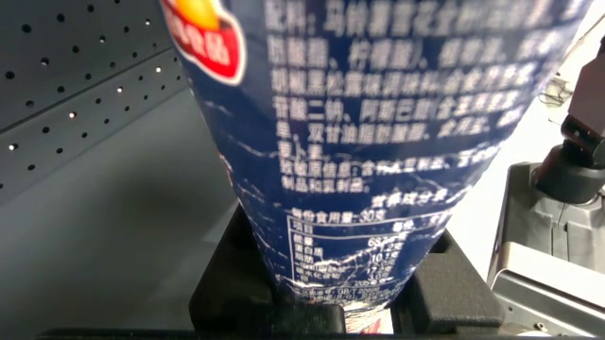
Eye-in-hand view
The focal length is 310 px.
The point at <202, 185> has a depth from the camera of 30 centimetres.
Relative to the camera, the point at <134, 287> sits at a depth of 23 centimetres.
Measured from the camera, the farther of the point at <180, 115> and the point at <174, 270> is the point at <180, 115>.
